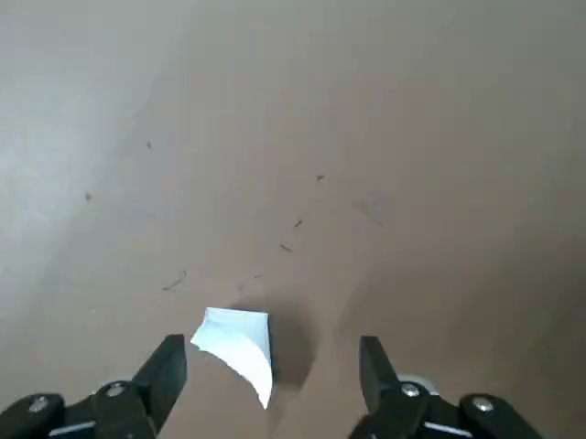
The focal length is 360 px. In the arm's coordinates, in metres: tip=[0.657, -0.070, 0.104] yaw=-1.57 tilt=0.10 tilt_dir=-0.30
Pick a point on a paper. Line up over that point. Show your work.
Paper: at (233, 334)
Going straight down, the gripper lands at: (278, 294)
Error right in the picture ≈ -0.031 m
Error up in the picture ≈ -0.023 m
Picture right, in the arm's axes = (cos(yaw), sin(yaw)) = (cos(-1.57), sin(-1.57)) = (0.001, -1.000)
Picture up, in the arm's axes = (-sin(yaw), cos(yaw)) = (1.000, 0.001)
Move = error right × picture right + error up × picture up = -0.031 × (0.001, -1.000) + (-0.023) × (1.000, 0.001) = (-0.023, 0.031) m
Goal = tip + move = (0.657, -0.070) + (-0.023, 0.031) = (0.634, -0.039) m
Distance to move = √((-0.023)² + 0.031²) = 0.039 m
Lined up already (within 0.02 m)? 0.039 ≥ 0.02, so no
